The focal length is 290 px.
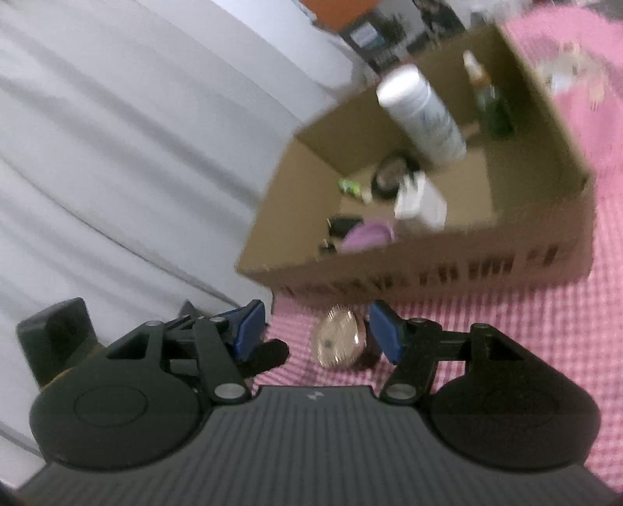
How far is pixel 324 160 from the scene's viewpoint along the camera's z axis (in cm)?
42.6

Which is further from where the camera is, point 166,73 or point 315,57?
point 315,57

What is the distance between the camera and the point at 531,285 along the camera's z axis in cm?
17.7

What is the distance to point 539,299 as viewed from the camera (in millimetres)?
169

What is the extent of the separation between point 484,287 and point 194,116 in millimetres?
1317

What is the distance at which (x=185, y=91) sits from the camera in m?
1.121

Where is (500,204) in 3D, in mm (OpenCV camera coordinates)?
(170, -35, 231)

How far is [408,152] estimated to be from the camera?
1.189ft

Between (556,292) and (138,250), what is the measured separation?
117.0cm

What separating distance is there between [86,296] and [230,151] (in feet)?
2.891

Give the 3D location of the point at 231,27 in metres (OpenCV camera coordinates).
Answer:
(-0.417, -1.043, 1.091)

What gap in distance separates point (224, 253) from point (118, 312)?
0.515 metres

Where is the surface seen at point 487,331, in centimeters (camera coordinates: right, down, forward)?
(5.5, 2.9, 8.0)

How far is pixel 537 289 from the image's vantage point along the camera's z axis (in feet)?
0.570

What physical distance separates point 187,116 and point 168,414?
1.352m

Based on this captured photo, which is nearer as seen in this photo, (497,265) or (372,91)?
(497,265)

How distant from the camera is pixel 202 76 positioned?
1.177 m

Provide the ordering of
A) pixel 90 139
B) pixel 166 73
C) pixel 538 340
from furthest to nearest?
pixel 166 73 > pixel 90 139 > pixel 538 340

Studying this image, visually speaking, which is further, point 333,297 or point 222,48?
point 222,48

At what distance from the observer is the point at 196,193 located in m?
1.145

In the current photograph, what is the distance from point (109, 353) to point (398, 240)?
0.156m

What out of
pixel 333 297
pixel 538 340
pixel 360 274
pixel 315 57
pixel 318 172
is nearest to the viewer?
pixel 538 340

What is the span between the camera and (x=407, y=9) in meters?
0.775
